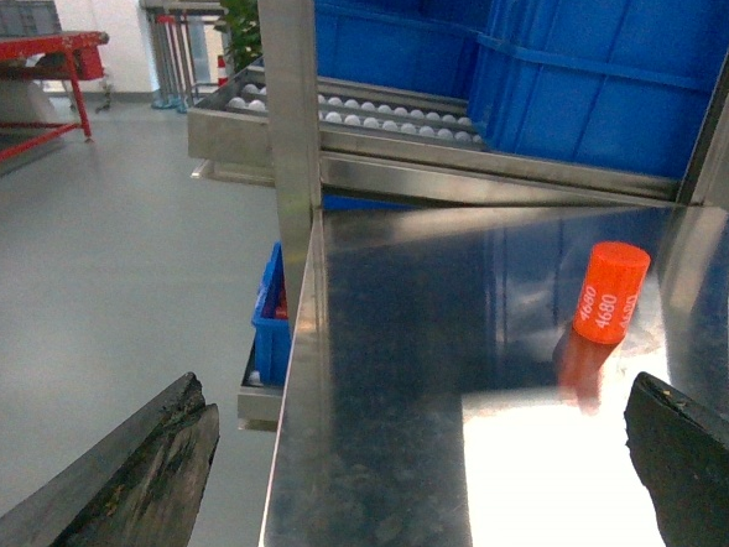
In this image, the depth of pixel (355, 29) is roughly 113.2 cm.
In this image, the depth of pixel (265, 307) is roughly 101.6 cm.
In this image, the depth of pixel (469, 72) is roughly 120.0 cm.
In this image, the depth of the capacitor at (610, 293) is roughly 42.5 cm.
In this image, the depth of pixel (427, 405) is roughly 38.6 cm.
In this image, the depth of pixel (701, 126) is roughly 72.5 cm.
